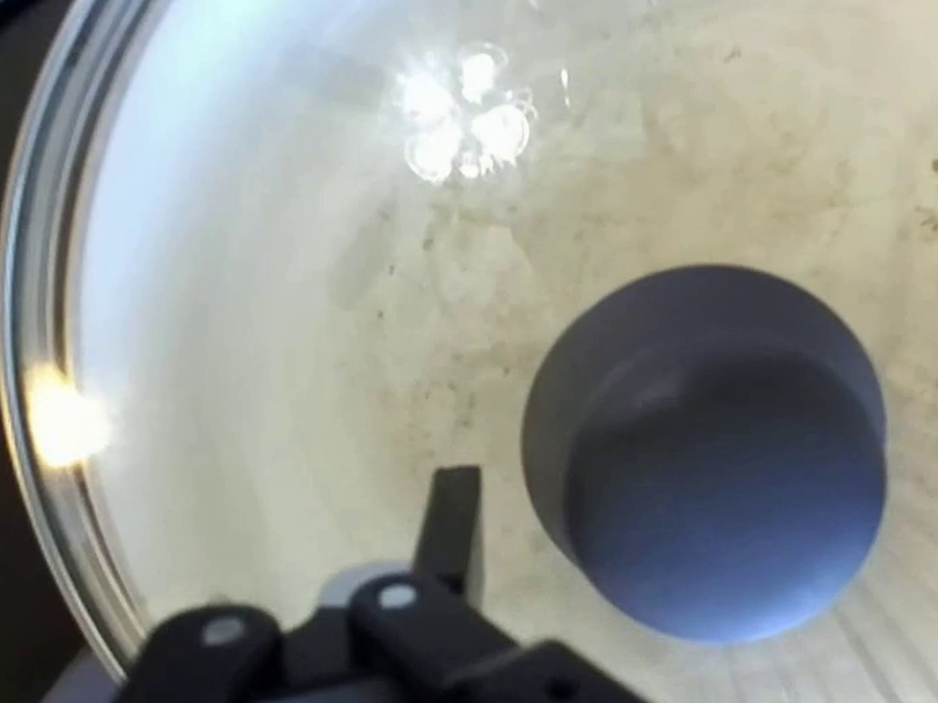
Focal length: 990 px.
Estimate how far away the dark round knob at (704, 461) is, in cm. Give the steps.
Physical span ≈ 6.1 cm
Edges: (704, 265), (704, 642)
Span in the image = 642 - 265 = 377 px
Distance from the camera = focal length · physical span / span in the image = 990 · 6.1 / 377 = 16.0 cm
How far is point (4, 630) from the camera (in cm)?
29.5
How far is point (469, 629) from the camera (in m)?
0.110
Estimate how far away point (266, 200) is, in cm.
24.4
